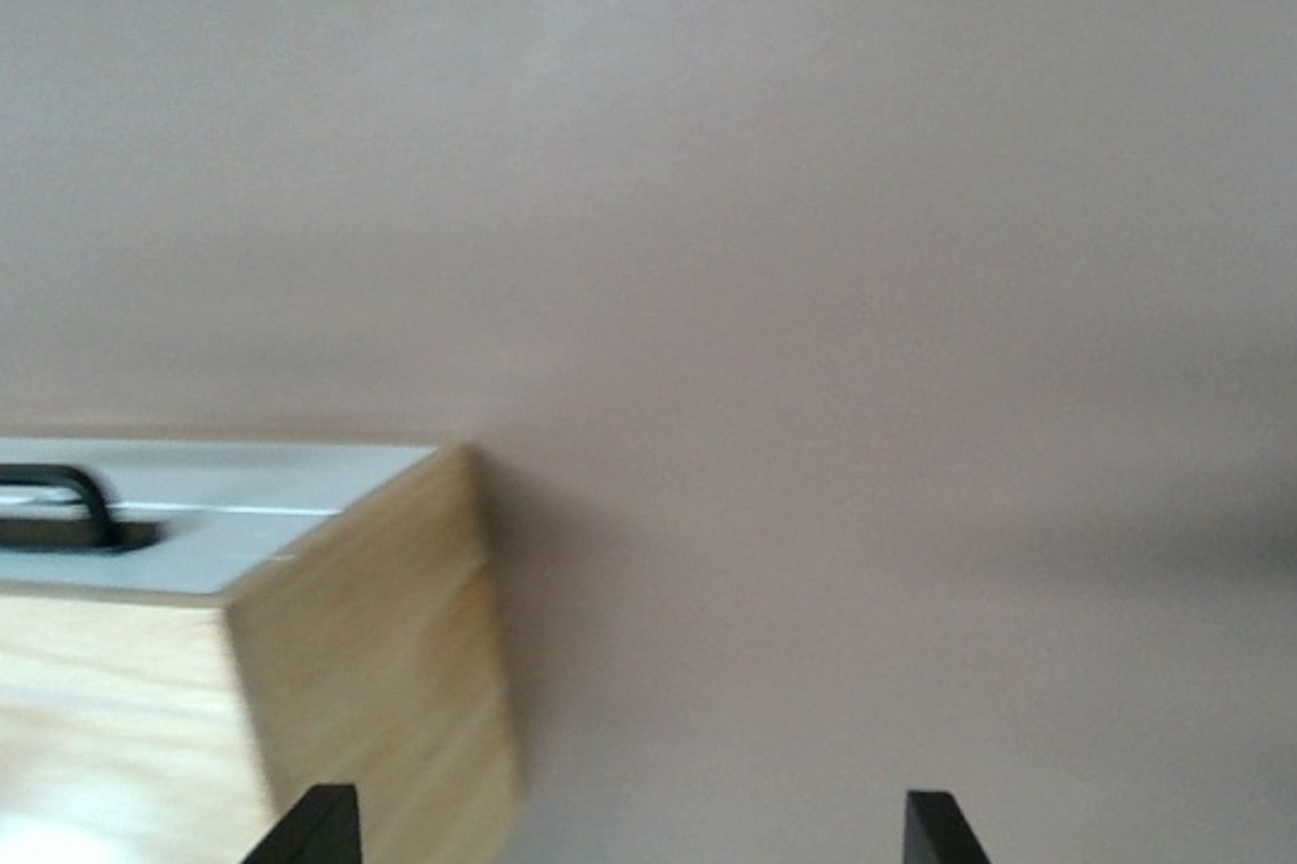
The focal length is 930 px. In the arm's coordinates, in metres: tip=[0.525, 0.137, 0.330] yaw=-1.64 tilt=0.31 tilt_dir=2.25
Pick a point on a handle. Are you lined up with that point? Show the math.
Handle: at (27, 475)
Spot straight below the gripper: (823, 386)
Gap right in the image ≈ -0.333 m
Gap up in the image ≈ -0.020 m
Image right, in the arm's axes = (cos(yaw), sin(yaw)) = (cos(-1.64), sin(-1.64)) = (-0.069, -0.998)
Image up, in the arm's axes = (-sin(yaw), cos(yaw)) = (0.998, -0.069)
Move = gap right · image right + gap up · image up = -0.333 · (-0.069, -0.998) + (-0.020) · (0.998, -0.069) = (0.003, 0.334) m
Goal = tip + move = (0.525, 0.137) + (0.003, 0.334) = (0.528, 0.471) m
Distance to move = √(0.003² + 0.334²) = 0.334 m
Lined up (within 0.02 m)? 0.334 ≥ 0.02, so no
